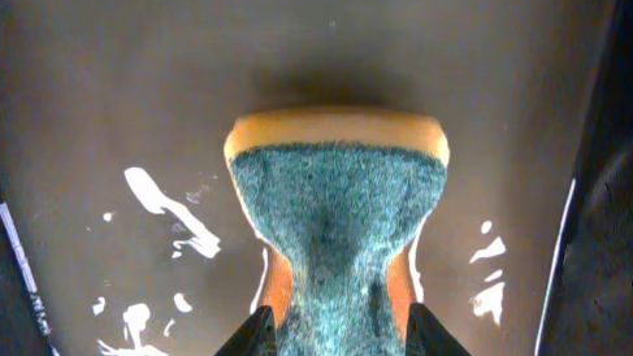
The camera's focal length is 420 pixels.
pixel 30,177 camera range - 13 centimetres
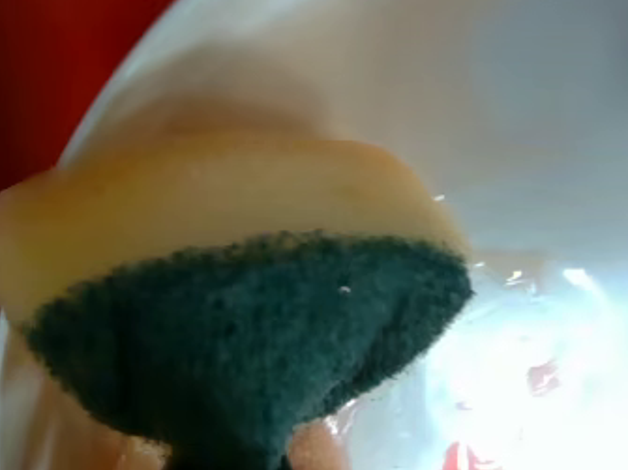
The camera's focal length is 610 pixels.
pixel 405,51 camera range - 10 centimetres
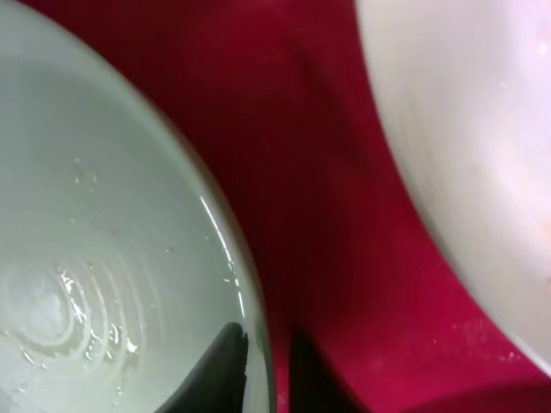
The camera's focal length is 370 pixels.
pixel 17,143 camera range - 11 centimetres
